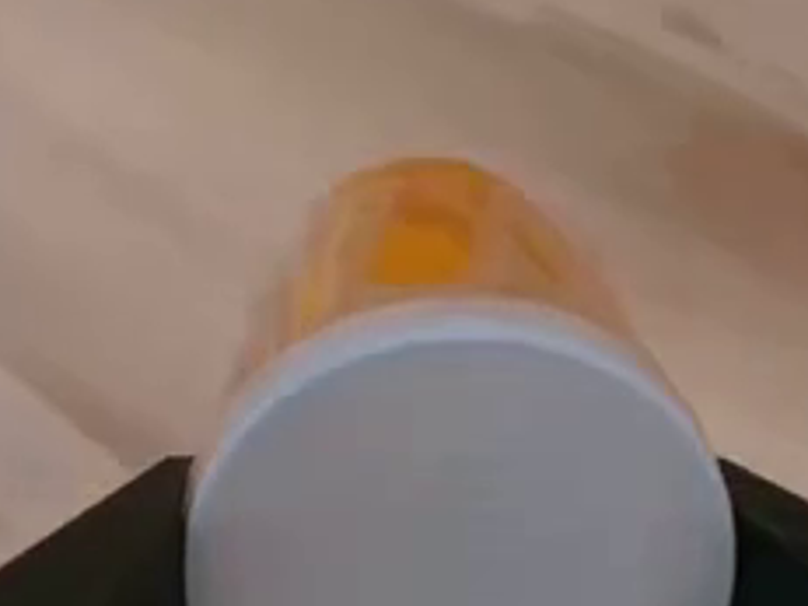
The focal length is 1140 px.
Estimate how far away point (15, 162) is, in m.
0.291
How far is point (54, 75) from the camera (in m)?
0.275
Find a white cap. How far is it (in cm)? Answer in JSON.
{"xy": [463, 544], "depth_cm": 8.8}
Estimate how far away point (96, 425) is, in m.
0.292
